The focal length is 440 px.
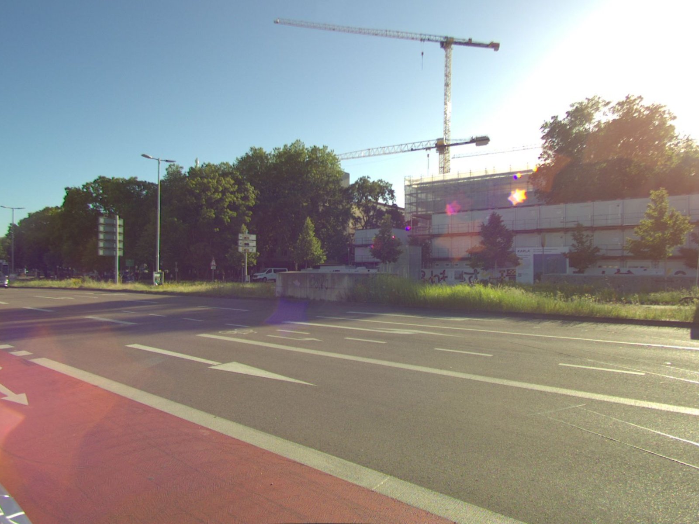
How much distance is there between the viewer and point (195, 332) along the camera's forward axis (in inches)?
394

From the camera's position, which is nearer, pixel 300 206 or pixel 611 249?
pixel 611 249

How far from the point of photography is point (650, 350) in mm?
7415

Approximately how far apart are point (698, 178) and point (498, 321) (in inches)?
2243

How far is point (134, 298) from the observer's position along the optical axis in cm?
2209

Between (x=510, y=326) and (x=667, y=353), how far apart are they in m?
3.40

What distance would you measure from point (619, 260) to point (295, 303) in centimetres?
3827

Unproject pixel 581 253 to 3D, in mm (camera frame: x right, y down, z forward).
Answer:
(21811, -830, 42489)

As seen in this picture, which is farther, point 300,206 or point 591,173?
point 300,206

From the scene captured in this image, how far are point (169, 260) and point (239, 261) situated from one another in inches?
984

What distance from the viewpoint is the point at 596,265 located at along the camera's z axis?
146 ft

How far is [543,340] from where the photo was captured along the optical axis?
859 cm

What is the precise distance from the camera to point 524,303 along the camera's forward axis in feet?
41.9

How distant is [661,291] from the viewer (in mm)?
25148

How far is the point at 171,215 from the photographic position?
61.5 m

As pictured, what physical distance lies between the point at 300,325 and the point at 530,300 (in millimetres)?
6503

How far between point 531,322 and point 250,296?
13.1 metres

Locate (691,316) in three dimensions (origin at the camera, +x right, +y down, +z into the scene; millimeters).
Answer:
(7771, 1214, 10398)

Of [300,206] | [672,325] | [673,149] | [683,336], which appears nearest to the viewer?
[683,336]

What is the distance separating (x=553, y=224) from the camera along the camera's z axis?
46728 millimetres

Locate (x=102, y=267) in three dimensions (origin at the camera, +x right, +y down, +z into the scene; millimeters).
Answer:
(-40337, 771, 68759)

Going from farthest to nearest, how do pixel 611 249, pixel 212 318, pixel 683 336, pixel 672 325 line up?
pixel 611 249
pixel 212 318
pixel 672 325
pixel 683 336

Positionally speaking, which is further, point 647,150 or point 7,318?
point 647,150
